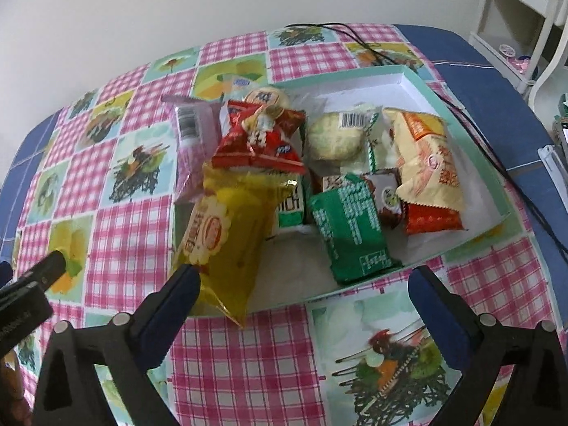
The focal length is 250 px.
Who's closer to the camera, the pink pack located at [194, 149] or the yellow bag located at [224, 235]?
That would be the yellow bag.

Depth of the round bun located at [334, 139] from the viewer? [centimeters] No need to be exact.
Roughly 22 cm.

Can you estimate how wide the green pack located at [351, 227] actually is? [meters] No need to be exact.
Roughly 0.04 m.

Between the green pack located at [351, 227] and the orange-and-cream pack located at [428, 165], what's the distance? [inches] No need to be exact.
Roughly 3 in in a straight line.

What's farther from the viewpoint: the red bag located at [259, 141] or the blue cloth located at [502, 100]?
The blue cloth is the farther one.

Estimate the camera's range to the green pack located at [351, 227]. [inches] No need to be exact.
Its depth is about 7 in.

